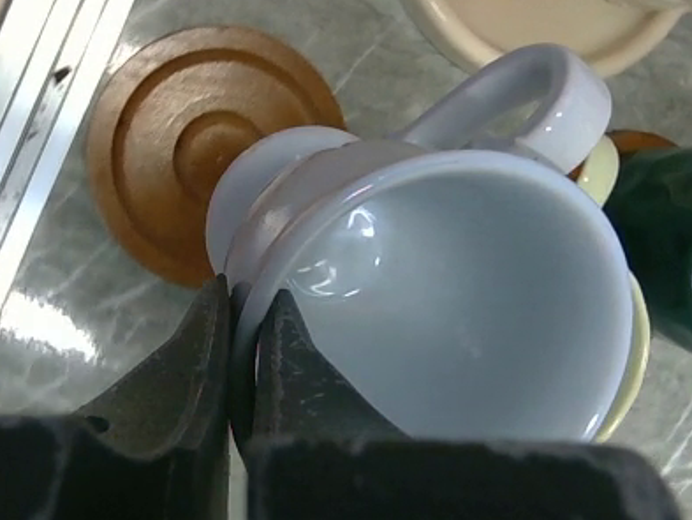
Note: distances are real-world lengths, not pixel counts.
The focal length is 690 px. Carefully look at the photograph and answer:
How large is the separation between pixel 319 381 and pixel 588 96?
3.35 inches

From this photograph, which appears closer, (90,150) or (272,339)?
(272,339)

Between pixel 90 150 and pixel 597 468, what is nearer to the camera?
pixel 597 468

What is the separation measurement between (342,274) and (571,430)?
0.219 ft

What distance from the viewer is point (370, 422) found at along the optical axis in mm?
81

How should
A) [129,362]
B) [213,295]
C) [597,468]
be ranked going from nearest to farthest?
[597,468]
[213,295]
[129,362]

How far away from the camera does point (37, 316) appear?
0.278 meters

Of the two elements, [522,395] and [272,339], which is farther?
[522,395]

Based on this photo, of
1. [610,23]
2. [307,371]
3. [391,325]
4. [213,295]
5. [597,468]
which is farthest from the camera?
[610,23]

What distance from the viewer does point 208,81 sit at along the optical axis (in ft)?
0.903

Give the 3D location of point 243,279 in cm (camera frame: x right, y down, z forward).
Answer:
(-1.9, 0.4, 13.0)

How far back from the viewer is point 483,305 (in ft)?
0.573

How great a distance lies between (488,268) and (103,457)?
0.457ft

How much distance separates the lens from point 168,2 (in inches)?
10.68

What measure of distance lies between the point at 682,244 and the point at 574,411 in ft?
0.460

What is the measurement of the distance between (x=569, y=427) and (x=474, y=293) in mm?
38

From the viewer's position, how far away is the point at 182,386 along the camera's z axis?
0.091 metres

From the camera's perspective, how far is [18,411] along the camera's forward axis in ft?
0.927

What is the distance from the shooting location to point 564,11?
0.323 meters

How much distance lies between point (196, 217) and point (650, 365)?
0.855ft

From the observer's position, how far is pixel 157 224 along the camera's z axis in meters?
0.278

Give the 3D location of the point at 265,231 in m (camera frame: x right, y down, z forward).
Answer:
(-0.016, -0.006, 0.136)

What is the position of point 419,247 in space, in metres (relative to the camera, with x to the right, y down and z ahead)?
(0.019, -0.003, 0.180)
